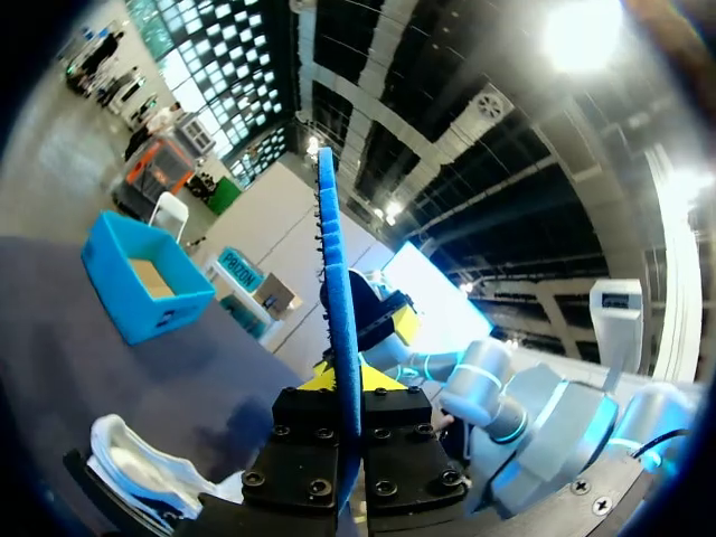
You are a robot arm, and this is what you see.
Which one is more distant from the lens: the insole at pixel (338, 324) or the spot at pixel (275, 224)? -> The spot at pixel (275, 224) is deeper.
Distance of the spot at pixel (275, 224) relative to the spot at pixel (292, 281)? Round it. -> 0.68 meters or so.
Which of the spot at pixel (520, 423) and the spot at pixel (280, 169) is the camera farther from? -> I think the spot at pixel (280, 169).
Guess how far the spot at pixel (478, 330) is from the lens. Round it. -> Maybe 1.74 meters.
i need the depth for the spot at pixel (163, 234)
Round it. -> Estimated at 0.62 meters.
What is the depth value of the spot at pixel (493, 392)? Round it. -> 0.38 meters, roughly.
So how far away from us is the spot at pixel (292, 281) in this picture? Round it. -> It's roughly 2.38 meters from the lens.
